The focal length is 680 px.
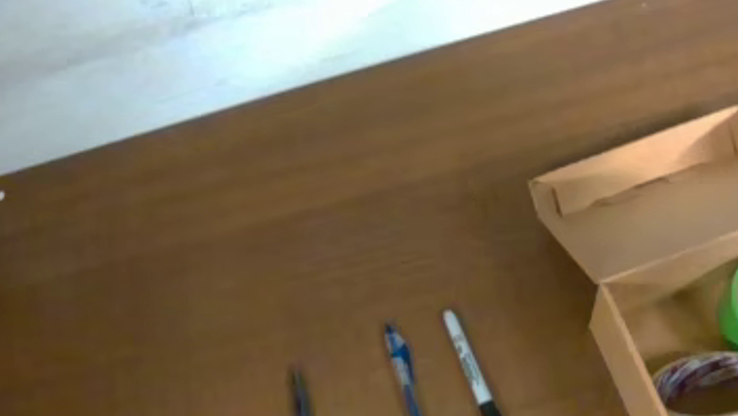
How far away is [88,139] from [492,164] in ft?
1.450

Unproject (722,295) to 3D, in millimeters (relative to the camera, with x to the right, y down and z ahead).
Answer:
(287, 71, 531)

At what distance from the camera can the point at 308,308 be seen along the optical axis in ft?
2.058

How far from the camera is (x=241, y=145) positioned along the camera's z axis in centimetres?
73.3

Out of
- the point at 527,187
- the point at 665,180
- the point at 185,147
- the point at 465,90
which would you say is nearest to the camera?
the point at 665,180

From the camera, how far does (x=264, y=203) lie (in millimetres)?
692

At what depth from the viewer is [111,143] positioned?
0.779 meters

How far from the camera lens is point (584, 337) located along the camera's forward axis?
55.3 cm

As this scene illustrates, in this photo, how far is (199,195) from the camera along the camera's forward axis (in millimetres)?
716

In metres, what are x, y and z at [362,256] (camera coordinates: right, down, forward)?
(-0.005, 0.046, 0.638)

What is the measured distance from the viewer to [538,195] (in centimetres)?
58.9

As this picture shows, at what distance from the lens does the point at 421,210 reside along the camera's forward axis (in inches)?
25.41

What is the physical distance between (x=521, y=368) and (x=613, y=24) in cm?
36.9

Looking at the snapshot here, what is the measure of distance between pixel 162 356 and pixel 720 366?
485mm

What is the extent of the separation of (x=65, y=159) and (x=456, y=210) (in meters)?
0.450

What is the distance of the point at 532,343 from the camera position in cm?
56.1

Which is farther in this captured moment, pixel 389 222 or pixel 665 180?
pixel 389 222

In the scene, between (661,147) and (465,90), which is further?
(465,90)

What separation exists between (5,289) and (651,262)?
0.633 meters

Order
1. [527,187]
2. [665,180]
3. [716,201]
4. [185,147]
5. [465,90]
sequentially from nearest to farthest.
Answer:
[716,201]
[665,180]
[527,187]
[465,90]
[185,147]

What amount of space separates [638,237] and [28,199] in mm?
639

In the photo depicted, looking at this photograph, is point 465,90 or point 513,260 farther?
point 465,90

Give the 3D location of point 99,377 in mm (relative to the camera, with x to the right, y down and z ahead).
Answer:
(-256, 162, 646)
